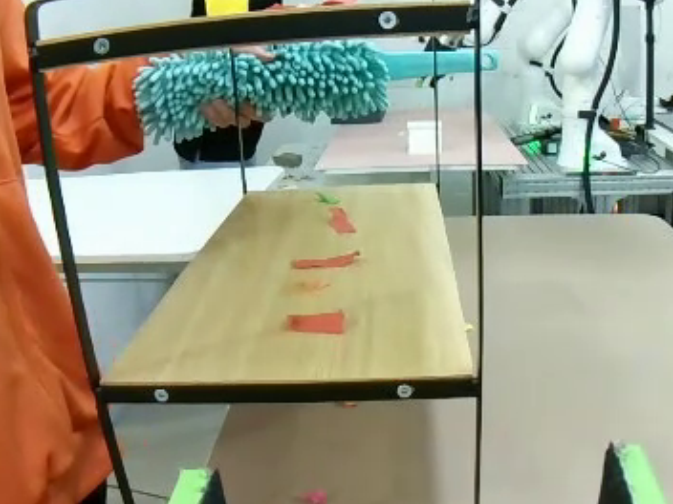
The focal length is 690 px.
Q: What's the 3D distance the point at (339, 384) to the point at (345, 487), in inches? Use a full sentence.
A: The distance separating the point at (339, 384) and the point at (345, 487) is roughly 7.8 inches.
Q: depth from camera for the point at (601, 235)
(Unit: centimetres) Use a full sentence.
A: In this image, the depth of the point at (601, 235) is roughly 100.3 centimetres.
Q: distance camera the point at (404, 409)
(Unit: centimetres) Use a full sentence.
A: The depth of the point at (404, 409) is 59.8 centimetres.
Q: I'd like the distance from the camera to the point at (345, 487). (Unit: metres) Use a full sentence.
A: Relative to the camera, the point at (345, 487) sits at a depth of 0.502 metres.
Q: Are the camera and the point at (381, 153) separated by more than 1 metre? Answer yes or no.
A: yes
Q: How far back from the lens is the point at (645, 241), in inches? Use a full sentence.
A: The estimated depth of the point at (645, 241) from the camera is 37.9 inches.
